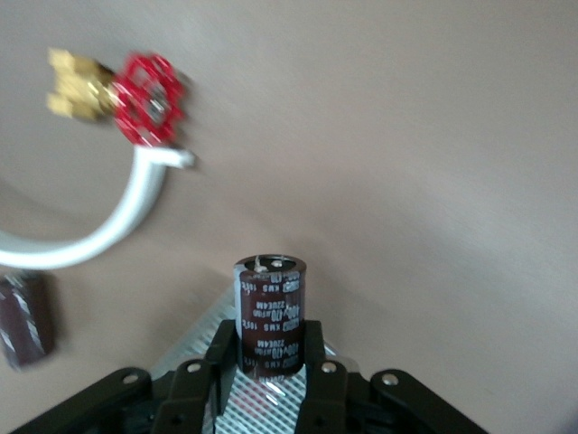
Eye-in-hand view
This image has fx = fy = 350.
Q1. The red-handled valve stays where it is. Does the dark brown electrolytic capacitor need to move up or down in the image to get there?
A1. Up

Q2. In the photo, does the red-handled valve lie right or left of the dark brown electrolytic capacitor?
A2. Left

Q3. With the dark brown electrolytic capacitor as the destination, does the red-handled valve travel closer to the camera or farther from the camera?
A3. Closer

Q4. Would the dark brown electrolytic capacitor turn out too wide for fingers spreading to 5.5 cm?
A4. Nope

